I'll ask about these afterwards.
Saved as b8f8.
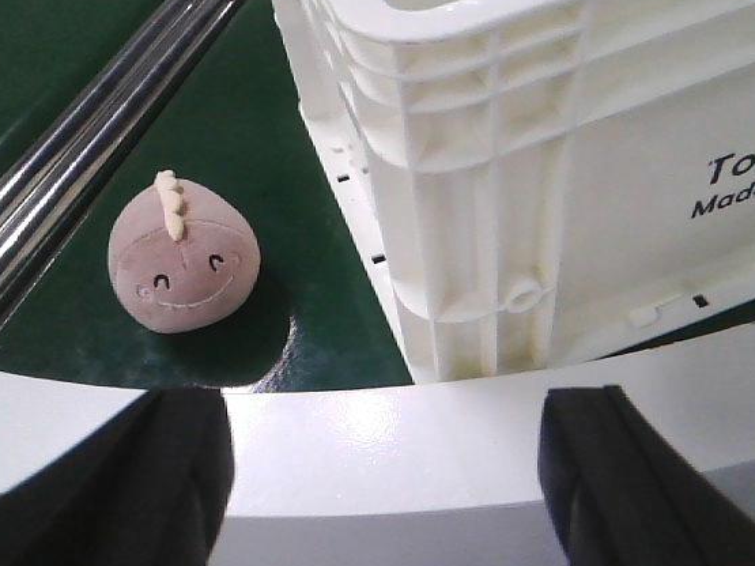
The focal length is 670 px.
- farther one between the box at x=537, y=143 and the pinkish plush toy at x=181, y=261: the pinkish plush toy
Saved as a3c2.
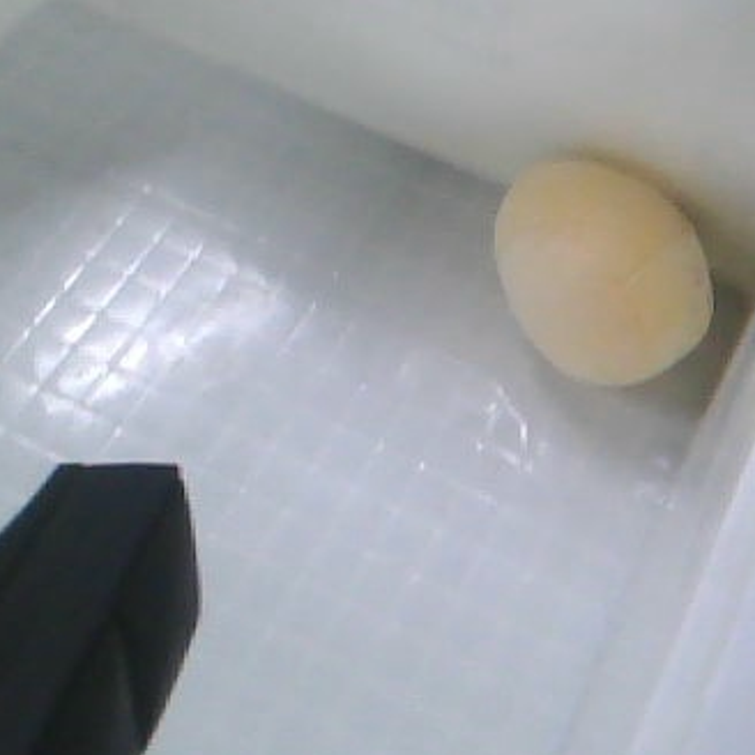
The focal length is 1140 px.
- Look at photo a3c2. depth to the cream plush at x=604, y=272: 0.359 m
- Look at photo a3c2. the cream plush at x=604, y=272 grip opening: 0.071 m
